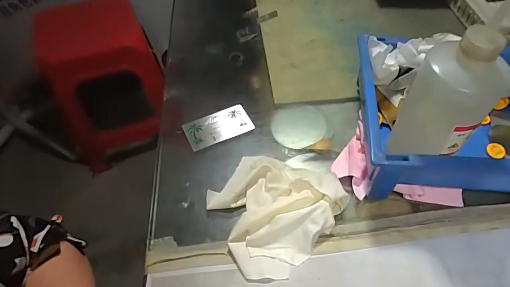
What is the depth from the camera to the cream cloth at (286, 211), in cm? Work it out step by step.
Edges: (238, 268), (336, 176)
Real size across the line of sight ≈ 15.0 cm
Size in the image = √((336 − 238)² + (268 − 176)²) = 134 px
Focal length ≈ 320 px
Depth = focal length × real size / size in the image = 320 × 15.0 / 134 = 35.8 cm
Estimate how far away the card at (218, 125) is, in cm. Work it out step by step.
Edges: (187, 140), (249, 116)
Real size across the line of sight ≈ 9.0 cm
Size in the image = √((249 − 187)² + (140 − 116)²) = 66 px
Depth = focal length × real size / size in the image = 320 × 9.0 / 66 = 43.6 cm
